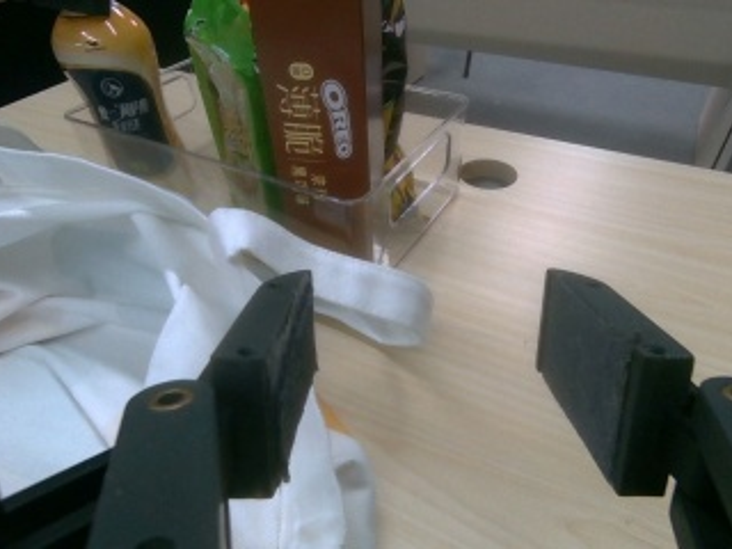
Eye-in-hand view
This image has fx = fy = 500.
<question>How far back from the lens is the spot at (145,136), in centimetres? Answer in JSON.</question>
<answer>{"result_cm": 34.9}</answer>
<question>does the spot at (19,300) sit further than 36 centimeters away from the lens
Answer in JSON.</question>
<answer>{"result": false}</answer>
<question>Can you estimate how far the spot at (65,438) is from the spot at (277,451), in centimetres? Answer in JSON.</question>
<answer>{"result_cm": 23.6}</answer>
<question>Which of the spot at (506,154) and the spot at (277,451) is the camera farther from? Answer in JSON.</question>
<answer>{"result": "spot at (506,154)"}</answer>
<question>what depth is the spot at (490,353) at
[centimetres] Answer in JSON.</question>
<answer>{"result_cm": 28.1}</answer>
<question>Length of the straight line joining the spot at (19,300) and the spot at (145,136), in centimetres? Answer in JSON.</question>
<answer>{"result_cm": 13.5}</answer>
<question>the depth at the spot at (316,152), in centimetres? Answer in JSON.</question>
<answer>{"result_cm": 26.5}</answer>
